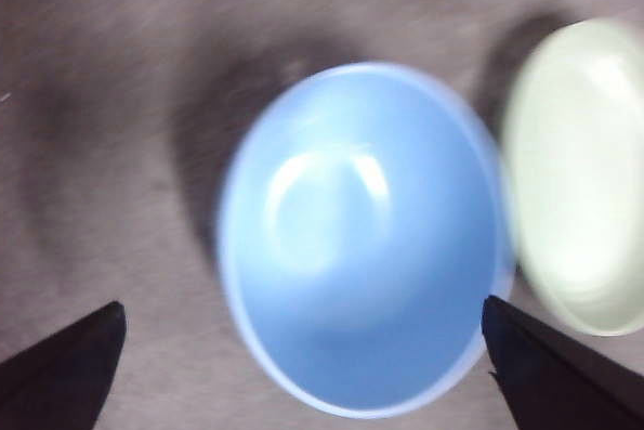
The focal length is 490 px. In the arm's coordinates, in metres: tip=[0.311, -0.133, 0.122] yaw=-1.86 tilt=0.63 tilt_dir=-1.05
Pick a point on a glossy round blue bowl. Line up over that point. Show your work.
Glossy round blue bowl: at (357, 243)
Where the gripper would land: (202, 279)
Error right in the image ≈ 0.076 m
Error up in the image ≈ 0.015 m
Image right, in the arm's axes = (cos(yaw), sin(yaw)) = (cos(-1.86), sin(-1.86)) = (-0.285, -0.958)
Image up, in the arm's axes = (-sin(yaw), cos(yaw)) = (0.958, -0.285)
Move = error right × image right + error up × image up = 0.076 × (-0.285, -0.958) + 0.015 × (0.958, -0.285) = (-0.007, -0.077) m
New position = tip + move = (0.311, -0.133) + (-0.007, -0.077) = (0.304, -0.210) m
Distance to move = √((-0.007)² + (-0.077)²) = 0.077 m
Lined up to begin with (within 0.02 m)? 0.077 ≥ 0.02, so no
